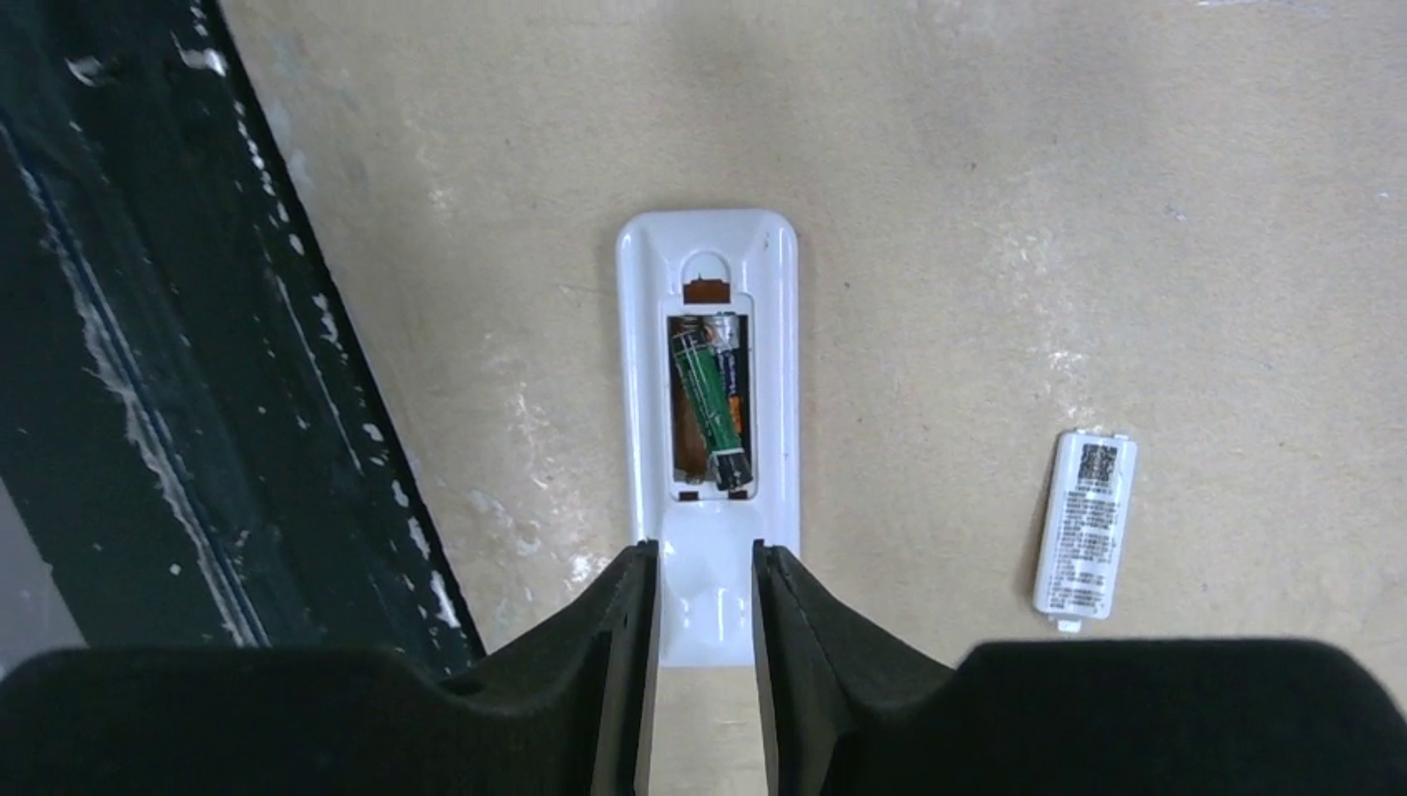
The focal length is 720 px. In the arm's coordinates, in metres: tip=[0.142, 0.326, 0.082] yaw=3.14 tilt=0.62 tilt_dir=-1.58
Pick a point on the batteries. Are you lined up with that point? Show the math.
Batteries: pixel (707, 400)
Where the gripper would land, going straight down: (708, 469)
Offset right in the picture ≈ 0.000 m
Offset up in the picture ≈ 0.020 m
Picture right, in the arm's axes = (cos(yaw), sin(yaw)) = (cos(3.14), sin(3.14)) = (-1.000, 0.002)
Picture up, in the arm's axes = (-sin(yaw), cos(yaw)) = (-0.002, -1.000)
Move = offset right × picture right + offset up × picture up = 0.000 × (-1.000, 0.002) + 0.020 × (-0.002, -1.000) = (0.000, -0.020) m
New position = tip + move = (0.142, 0.326) + (0.000, -0.020) = (0.142, 0.306) m
Distance to move = √(0.000² + (-0.020)²) = 0.02000 m
Lined up (within 0.02 m)? 0.02000 ≥ 0.02, so no
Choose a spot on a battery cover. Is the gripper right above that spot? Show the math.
Battery cover: pixel (1087, 523)
Where the gripper would land, going straight down: (708, 469)
Offset right in the picture ≈ 0.115 m
Offset up in the picture ≈ -0.022 m
Picture right, in the arm's axes = (cos(yaw), sin(yaw)) = (cos(3.14), sin(3.14)) = (-1.000, 0.002)
Picture up, in the arm's axes = (-sin(yaw), cos(yaw)) = (-0.002, -1.000)
Move = offset right × picture right + offset up × picture up = 0.115 × (-1.000, 0.002) + (-0.022) × (-0.002, -1.000) = (-0.115, 0.022) m
New position = tip + move = (0.142, 0.326) + (-0.115, 0.022) = (0.027, 0.348) m
Distance to move = √((-0.115)² + 0.022²) = 0.117 m
Lined up (within 0.02 m)? 0.117 ≥ 0.02, so no
